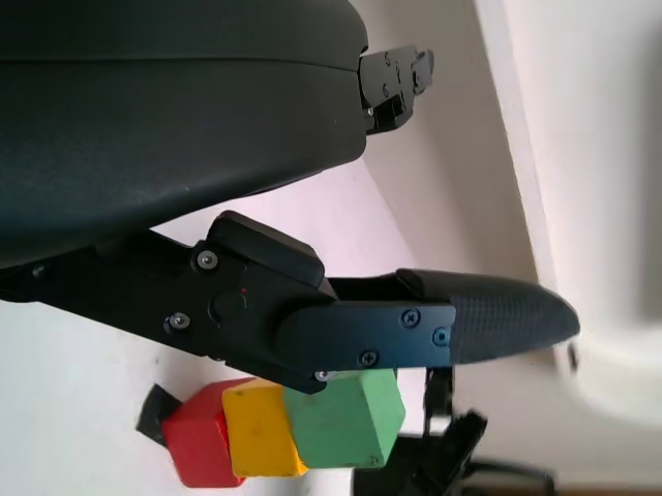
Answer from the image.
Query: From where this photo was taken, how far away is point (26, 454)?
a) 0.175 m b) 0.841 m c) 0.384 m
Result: a
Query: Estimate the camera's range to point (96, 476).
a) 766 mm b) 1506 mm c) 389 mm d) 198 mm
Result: d
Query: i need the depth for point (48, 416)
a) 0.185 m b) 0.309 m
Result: a
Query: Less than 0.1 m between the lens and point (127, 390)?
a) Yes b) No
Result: b
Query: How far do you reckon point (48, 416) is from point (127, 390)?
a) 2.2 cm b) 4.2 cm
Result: b
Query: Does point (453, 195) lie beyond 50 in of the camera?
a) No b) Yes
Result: a
